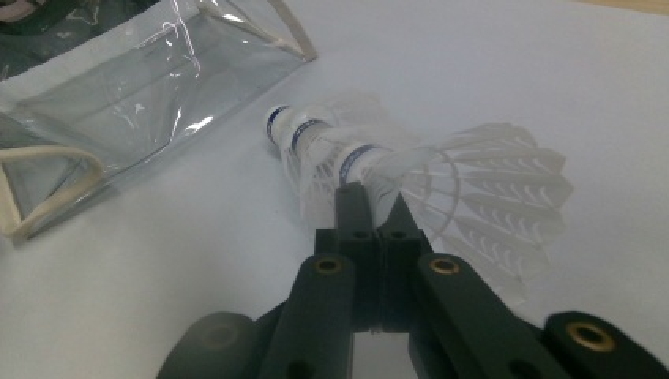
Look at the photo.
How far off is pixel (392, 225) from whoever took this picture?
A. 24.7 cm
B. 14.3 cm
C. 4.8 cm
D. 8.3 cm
D.
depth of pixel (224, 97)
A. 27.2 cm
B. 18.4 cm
A.
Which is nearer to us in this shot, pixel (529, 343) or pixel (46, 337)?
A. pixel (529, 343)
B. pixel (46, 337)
A.
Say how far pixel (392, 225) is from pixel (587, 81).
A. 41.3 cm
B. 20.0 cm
B.
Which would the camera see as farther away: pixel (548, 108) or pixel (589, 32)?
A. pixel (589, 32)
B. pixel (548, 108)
A.
